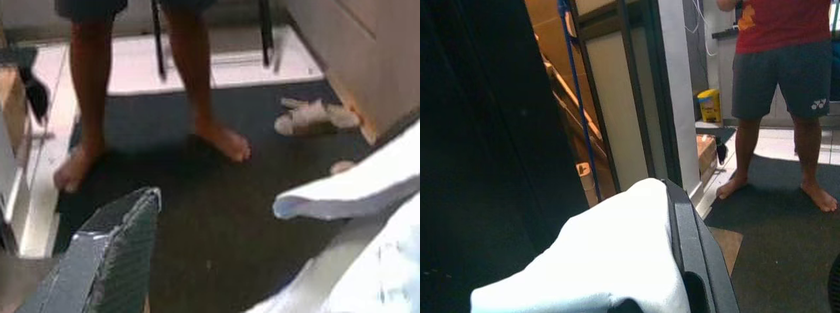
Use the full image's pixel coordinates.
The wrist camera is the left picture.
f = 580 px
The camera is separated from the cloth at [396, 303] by 137 mm.
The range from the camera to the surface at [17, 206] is 1342 mm.
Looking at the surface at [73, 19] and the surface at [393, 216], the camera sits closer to the surface at [393, 216].
